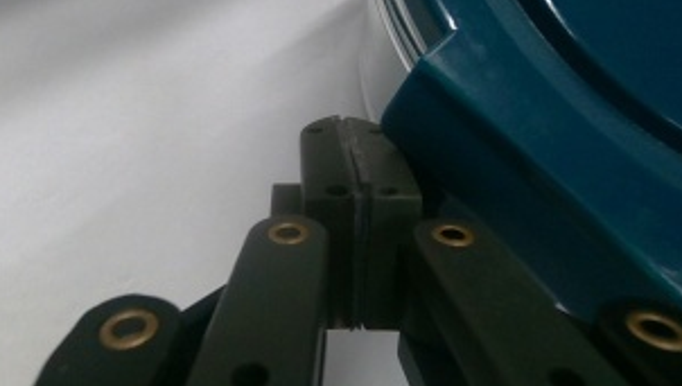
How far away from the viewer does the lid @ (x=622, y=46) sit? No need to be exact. Somewhere near 9 centimeters.
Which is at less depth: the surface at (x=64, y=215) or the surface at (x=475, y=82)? Closer: the surface at (x=475, y=82)
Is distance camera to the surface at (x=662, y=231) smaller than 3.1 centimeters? No
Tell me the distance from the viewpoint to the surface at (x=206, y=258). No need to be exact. It's about 12 centimeters away.
